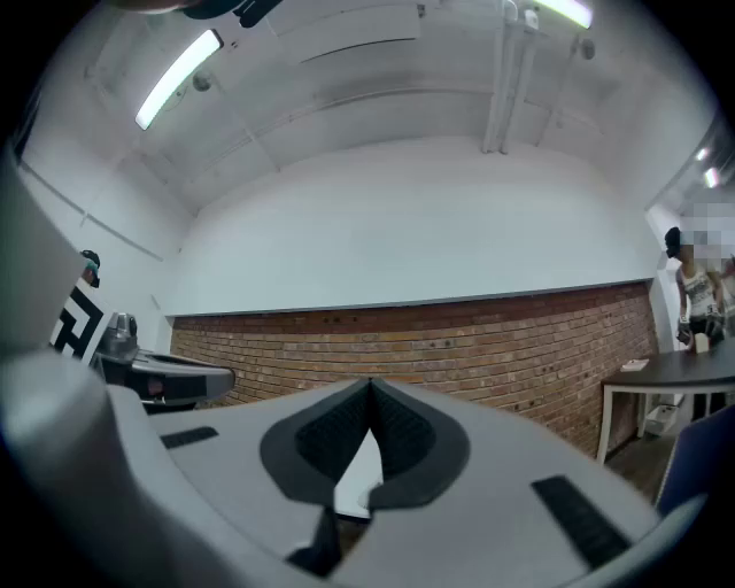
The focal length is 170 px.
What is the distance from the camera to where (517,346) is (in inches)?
32.11

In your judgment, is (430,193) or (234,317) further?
(234,317)

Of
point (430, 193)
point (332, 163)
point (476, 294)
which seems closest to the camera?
point (476, 294)

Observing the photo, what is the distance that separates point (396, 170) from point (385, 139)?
60.3 centimetres

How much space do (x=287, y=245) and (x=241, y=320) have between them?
75.0cm

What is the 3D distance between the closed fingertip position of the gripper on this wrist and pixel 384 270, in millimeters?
888

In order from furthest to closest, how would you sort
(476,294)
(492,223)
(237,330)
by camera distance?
1. (237,330)
2. (492,223)
3. (476,294)

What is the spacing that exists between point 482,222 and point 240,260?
6.089ft

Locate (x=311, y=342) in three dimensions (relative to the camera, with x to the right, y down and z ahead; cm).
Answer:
(-37.8, 32.0, 106.7)

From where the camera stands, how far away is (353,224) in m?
1.12

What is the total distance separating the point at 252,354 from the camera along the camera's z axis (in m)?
1.13

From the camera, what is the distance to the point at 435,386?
848mm

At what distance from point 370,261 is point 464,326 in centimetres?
67.0

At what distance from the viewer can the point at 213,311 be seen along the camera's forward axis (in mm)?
1164

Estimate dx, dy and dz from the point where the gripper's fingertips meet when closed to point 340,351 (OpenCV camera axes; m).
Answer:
(-0.173, 0.303, 0.906)

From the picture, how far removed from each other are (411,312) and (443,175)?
110.2 cm

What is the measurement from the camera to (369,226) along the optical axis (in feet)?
3.58

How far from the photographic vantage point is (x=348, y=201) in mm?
1211

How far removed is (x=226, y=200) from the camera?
68.60 inches

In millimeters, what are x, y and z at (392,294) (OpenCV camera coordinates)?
(117, 7, 919)

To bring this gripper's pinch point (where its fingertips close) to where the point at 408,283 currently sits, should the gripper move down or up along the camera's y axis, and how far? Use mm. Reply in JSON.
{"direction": "up", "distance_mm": 108}

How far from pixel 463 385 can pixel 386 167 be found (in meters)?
1.68

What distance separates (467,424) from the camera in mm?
52

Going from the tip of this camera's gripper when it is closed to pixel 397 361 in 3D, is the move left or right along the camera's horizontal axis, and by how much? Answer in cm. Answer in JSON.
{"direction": "right", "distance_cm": 16.3}

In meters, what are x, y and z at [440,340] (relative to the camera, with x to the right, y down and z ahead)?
(0.398, 0.268, 0.926)

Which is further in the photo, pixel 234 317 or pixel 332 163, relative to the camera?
pixel 332 163

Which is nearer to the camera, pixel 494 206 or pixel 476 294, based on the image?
pixel 476 294
